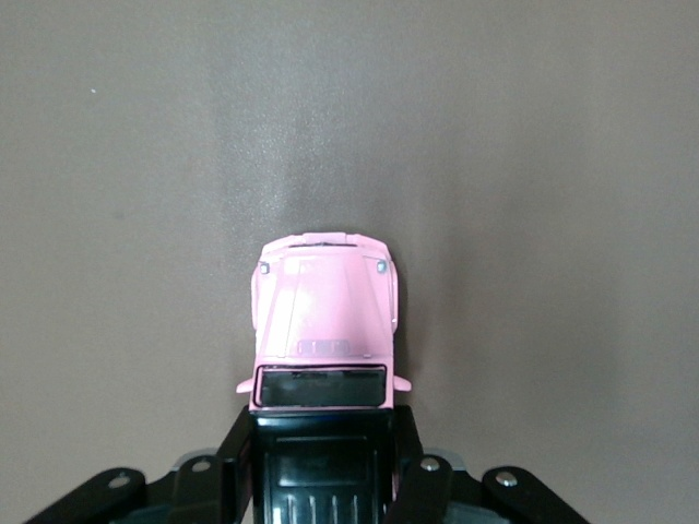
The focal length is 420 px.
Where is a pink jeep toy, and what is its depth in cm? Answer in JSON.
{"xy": [323, 286], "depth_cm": 14.0}
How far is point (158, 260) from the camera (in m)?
0.169
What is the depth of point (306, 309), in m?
0.138
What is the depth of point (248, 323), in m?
0.171
